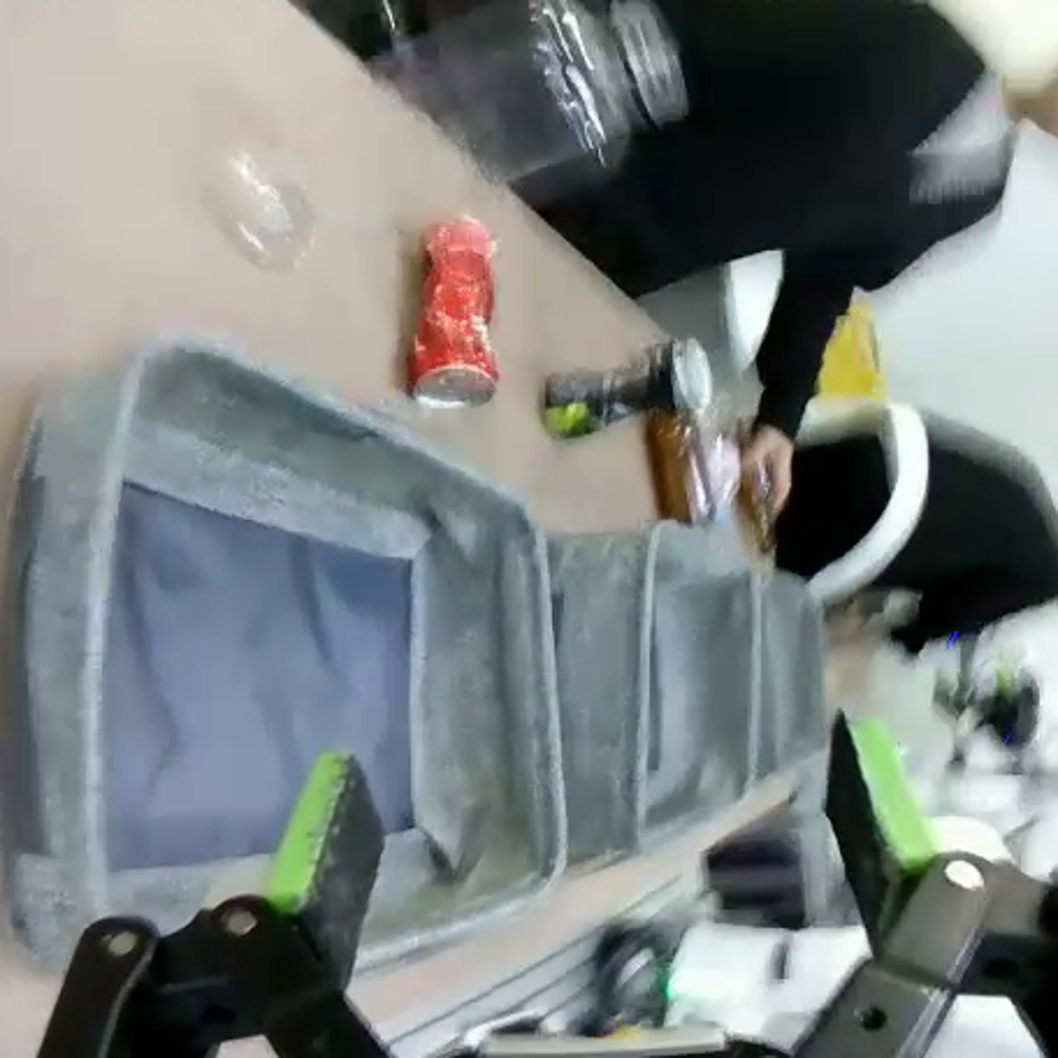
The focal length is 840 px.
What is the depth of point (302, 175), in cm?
44.1
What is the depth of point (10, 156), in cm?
27.3
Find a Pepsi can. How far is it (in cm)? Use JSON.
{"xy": [627, 390], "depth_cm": 63.4}
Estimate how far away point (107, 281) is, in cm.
31.9
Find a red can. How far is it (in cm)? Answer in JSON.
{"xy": [453, 312], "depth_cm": 50.5}
